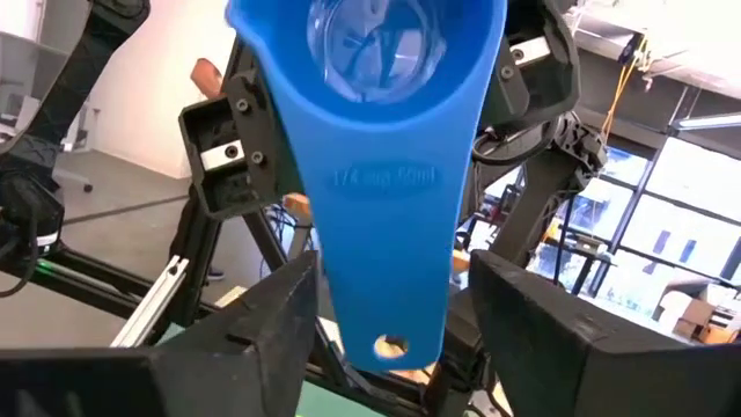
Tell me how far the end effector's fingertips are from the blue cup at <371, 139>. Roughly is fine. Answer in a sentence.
Measured from the fingertips, the blue cup at <371, 139> is 5 centimeters away.
